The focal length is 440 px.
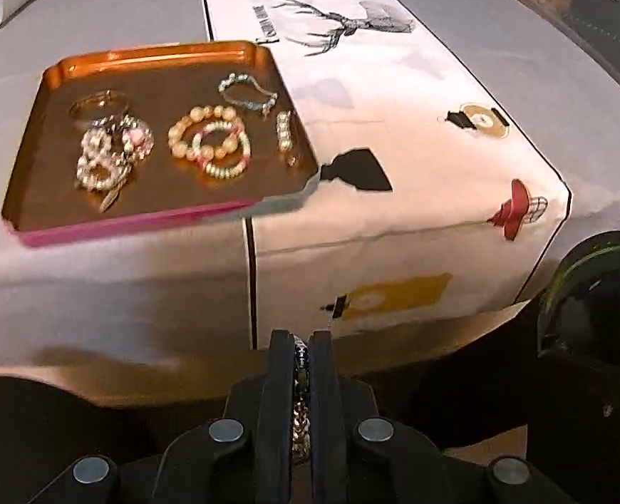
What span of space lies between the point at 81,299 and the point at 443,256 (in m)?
0.32

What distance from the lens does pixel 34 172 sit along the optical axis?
322 millimetres

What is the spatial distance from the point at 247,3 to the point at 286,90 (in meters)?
0.27

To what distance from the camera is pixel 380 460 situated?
7.3 centimetres

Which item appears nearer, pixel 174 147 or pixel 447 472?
pixel 447 472

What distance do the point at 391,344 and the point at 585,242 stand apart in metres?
0.54

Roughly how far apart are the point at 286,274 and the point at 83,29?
44.0cm

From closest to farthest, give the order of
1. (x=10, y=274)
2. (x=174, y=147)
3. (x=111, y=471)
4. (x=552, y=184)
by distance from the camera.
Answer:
(x=111, y=471), (x=10, y=274), (x=174, y=147), (x=552, y=184)

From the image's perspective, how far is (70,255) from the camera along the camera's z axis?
0.29 metres

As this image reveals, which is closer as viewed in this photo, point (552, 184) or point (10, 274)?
point (10, 274)

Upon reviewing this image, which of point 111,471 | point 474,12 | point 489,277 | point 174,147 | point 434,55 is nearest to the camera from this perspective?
point 111,471

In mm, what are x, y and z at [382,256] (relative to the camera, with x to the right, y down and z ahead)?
(61, 4, 369)

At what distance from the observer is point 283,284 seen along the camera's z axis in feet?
1.20

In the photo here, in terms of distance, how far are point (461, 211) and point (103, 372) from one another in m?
0.50

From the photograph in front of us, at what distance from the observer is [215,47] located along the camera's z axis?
44.5 cm

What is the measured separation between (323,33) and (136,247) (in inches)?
14.99

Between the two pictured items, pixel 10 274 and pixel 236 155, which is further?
pixel 236 155

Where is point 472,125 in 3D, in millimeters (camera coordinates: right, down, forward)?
(173, -133, 432)

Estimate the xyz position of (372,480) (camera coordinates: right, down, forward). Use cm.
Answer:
(1.1, 4.1, 7.2)

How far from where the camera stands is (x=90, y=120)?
36.0 centimetres

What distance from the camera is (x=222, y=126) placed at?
1.180 feet

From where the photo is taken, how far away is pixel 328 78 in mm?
448

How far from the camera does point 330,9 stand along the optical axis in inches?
22.58
